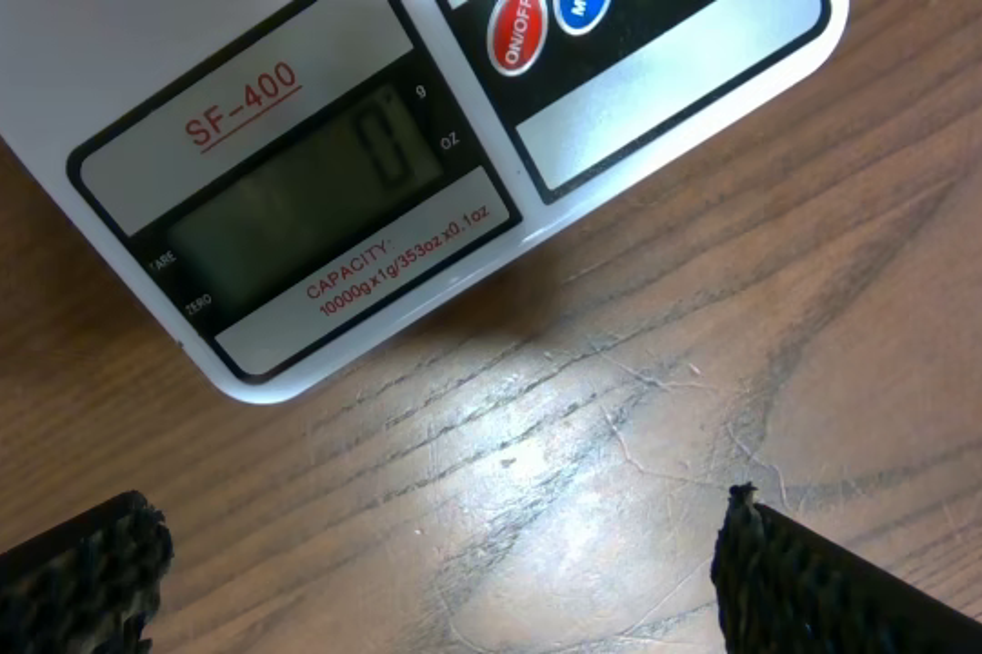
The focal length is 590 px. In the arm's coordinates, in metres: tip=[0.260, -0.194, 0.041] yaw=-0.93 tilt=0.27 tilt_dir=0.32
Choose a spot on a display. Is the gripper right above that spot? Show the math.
Display: pixel (295, 211)
Where the gripper would land: (424, 420)
Offset right in the picture ≈ -0.026 m
Offset up in the picture ≈ 0.052 m
Picture right, in the arm's axes = (cos(yaw), sin(yaw)) = (cos(-0.93), sin(-0.93)) = (0.598, -0.802)
Picture up, in the arm's axes = (-sin(yaw), cos(yaw)) = (0.802, 0.598)
Move = offset right × picture right + offset up × picture up = -0.026 × (0.598, -0.802) + 0.052 × (0.802, 0.598) = (0.026, 0.052) m
Target = tip + move = (0.260, -0.194) + (0.026, 0.052) = (0.286, -0.142) m
Distance to move = √(0.026² + 0.052²) = 0.058 m
Lined up (within 0.02 m)? 0.058 ≥ 0.02, so no
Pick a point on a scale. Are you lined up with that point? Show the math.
Scale: pixel (304, 155)
Where the gripper would land: (424, 420)
Offset right in the picture ≈ -0.023 m
Offset up in the picture ≈ 0.062 m
Picture right, in the arm's axes = (cos(yaw), sin(yaw)) = (cos(-0.93), sin(-0.93)) = (0.598, -0.802)
Picture up, in the arm's axes = (-sin(yaw), cos(yaw)) = (0.802, 0.598)
Move = offset right × picture right + offset up × picture up = -0.023 × (0.598, -0.802) + 0.062 × (0.802, 0.598) = (0.036, 0.056) m
Target = tip + move = (0.260, -0.194) + (0.036, 0.056) = (0.296, -0.138) m
Distance to move = √(0.036² + 0.056²) = 0.067 m
Lined up (within 0.02 m)? 0.067 ≥ 0.02, so no
